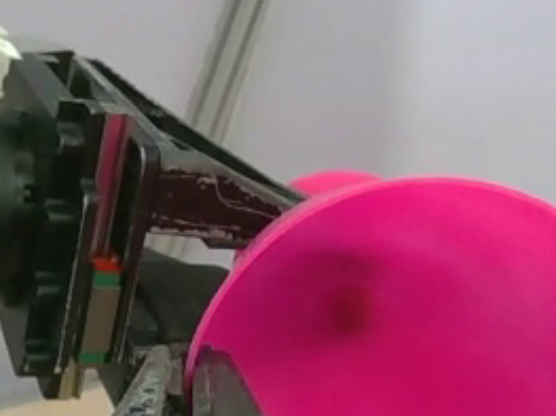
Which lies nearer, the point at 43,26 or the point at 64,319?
the point at 64,319

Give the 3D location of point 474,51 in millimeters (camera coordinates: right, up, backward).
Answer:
(156, 124, -683)

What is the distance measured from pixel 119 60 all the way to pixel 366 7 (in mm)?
224

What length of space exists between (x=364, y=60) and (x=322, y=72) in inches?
1.86

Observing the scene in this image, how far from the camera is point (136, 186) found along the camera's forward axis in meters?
0.191

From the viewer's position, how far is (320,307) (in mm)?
179

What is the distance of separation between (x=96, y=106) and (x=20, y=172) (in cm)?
2.9

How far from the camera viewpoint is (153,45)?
2.508 feet

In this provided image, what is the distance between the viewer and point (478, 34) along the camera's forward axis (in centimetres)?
67.9

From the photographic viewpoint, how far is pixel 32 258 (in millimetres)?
206

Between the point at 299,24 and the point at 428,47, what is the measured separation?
0.459 ft

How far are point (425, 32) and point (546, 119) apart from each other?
128 millimetres

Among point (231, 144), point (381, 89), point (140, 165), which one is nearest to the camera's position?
point (140, 165)

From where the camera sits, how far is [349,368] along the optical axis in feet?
0.596

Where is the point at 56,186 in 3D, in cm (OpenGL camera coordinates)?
(-5.4, 0.5, -19.7)

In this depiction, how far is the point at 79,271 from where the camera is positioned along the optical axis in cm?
19.6

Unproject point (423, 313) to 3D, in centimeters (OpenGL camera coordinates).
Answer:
(3.0, -2.2, -17.6)

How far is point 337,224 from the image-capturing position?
0.167 metres

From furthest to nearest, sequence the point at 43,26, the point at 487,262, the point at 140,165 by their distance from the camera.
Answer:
the point at 43,26 → the point at 140,165 → the point at 487,262

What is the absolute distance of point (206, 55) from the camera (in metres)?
0.819

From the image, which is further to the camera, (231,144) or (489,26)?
(231,144)

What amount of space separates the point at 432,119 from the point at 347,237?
1.825 feet
